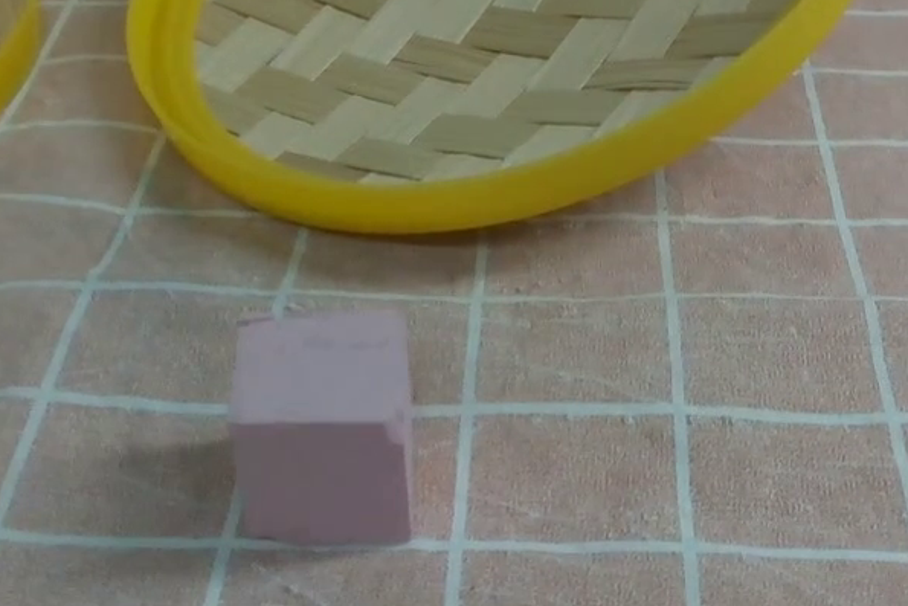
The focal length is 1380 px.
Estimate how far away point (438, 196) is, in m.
0.348
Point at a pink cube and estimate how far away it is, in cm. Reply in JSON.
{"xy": [321, 397], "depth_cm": 26.8}
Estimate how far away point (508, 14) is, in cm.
42.1
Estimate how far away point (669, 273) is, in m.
0.352
